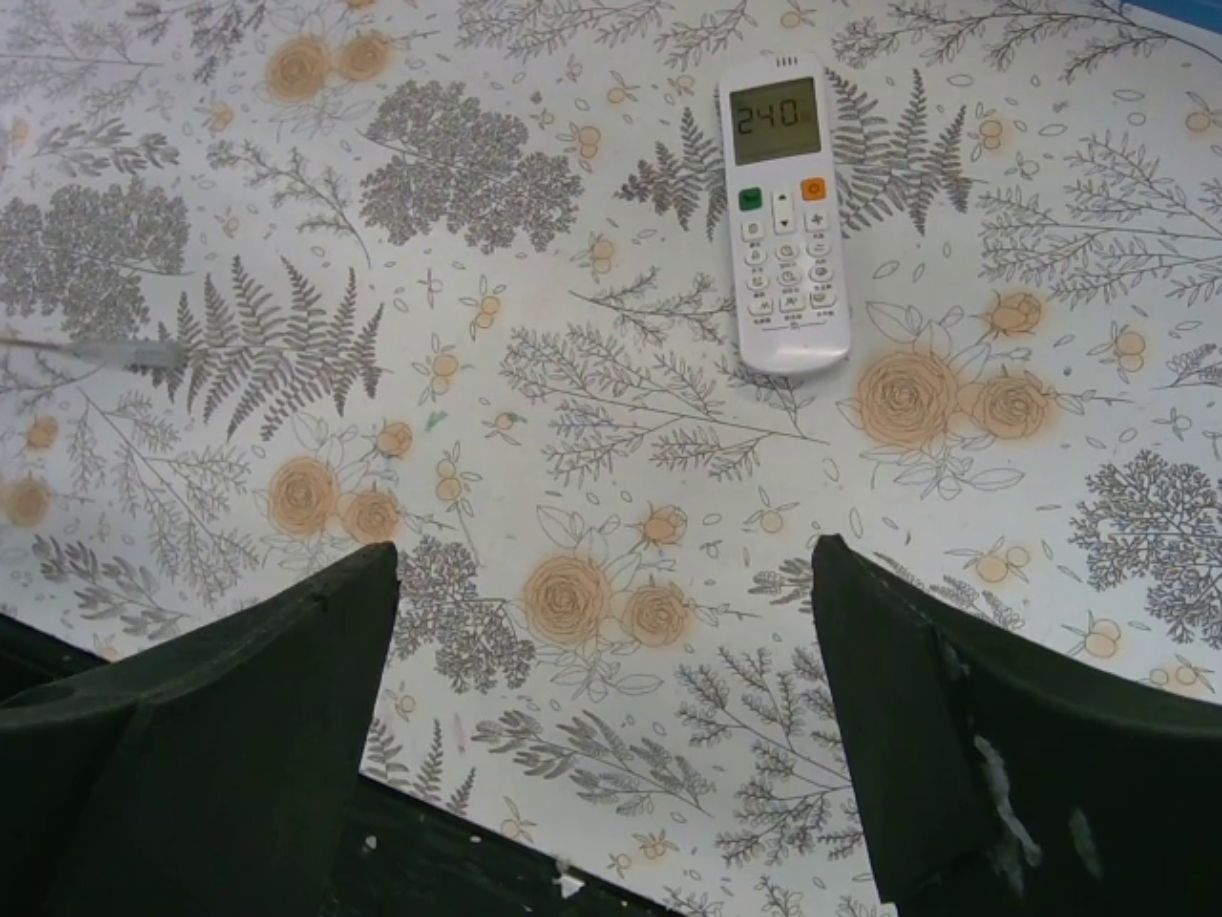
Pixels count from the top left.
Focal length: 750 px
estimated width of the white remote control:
1.7in.
